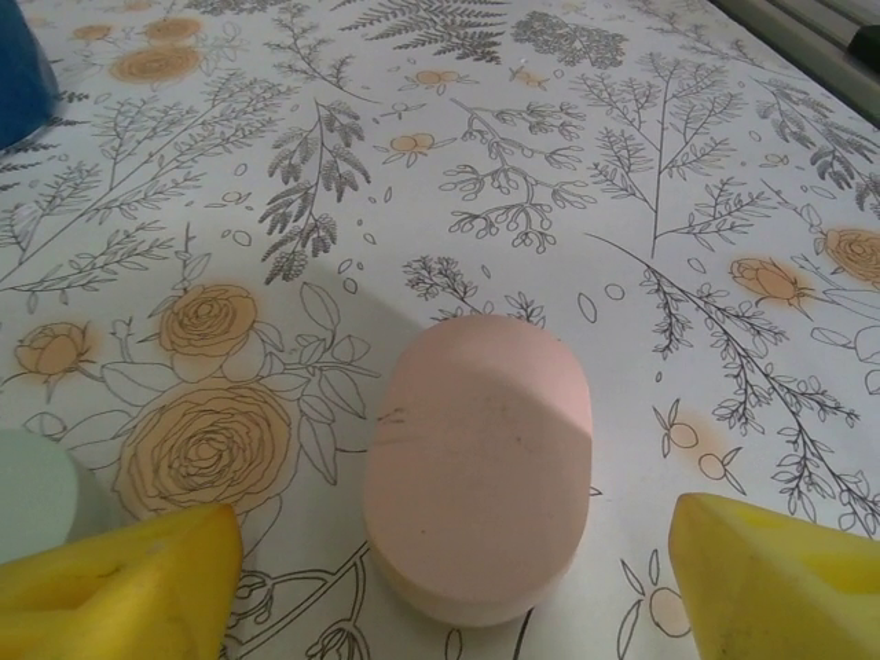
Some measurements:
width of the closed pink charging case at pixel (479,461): 3.9 centimeters
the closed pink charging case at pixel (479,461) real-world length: 5.9 centimeters
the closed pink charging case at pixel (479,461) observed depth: 9.3 centimeters
